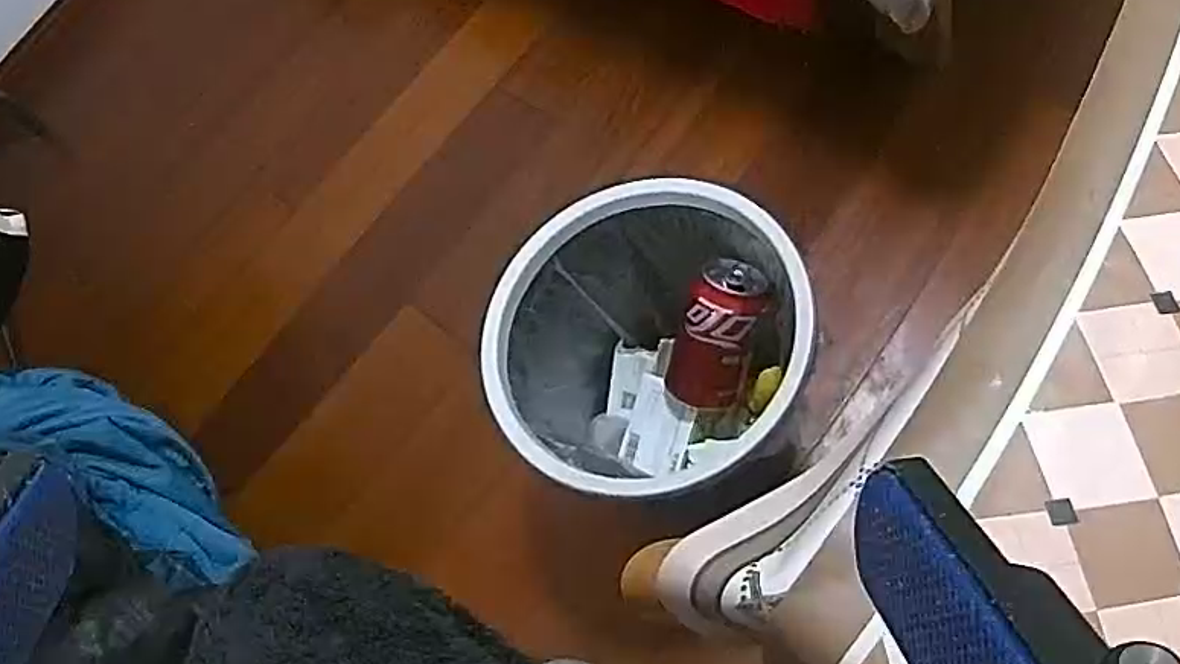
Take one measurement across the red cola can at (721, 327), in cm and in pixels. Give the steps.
Physical span ~ 12.3 cm
Edges: (695, 407), (743, 260)
Span in the image = sqrt((743 - 695)**2 + (407 - 260)**2) = 155 px
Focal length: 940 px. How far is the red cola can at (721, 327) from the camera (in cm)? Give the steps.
Depth = focal length * physical span / span in the image = 940 * 12.3 / 155 = 74.6 cm
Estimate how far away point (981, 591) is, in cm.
8.1
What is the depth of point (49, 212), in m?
1.478
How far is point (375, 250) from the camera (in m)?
1.160
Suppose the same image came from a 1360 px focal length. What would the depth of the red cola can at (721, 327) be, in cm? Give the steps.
Depth = focal length * physical span / span in the image = 1360 * 12.3 / 155 = 107.9 cm
